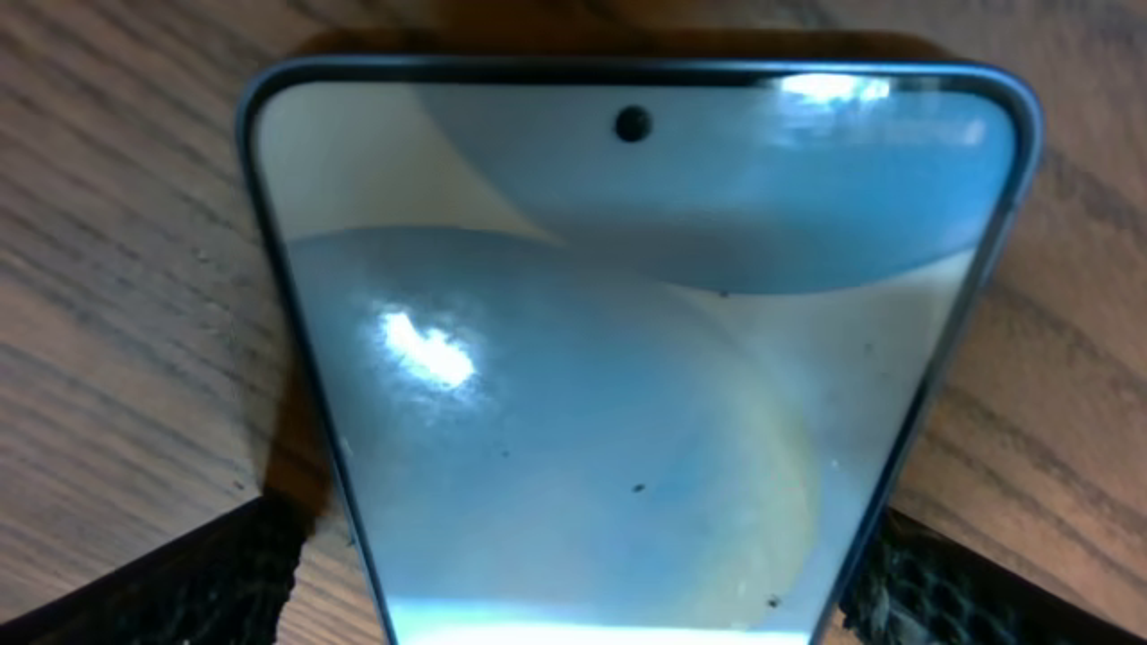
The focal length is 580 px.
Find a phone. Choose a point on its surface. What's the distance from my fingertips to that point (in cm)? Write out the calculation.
Where the fingertips would meet: pixel (569, 530), depth ≈ 9.5 cm
Phone: pixel (631, 260), depth ≈ 6.4 cm
Forward = object depth - fingertip depth = 6.4 - 9.5 = -3.1 cm
Right of the fingertips ≈ 0.7 cm
Down from the fingertips ≈ -4.1 cm
Total distance = √(forward² + right² + down²) = √((-3.1)² + 0.7² + (-4.1)²) = 5.2 cm
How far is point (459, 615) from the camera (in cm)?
9.8
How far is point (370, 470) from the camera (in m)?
0.082
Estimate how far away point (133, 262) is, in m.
0.072
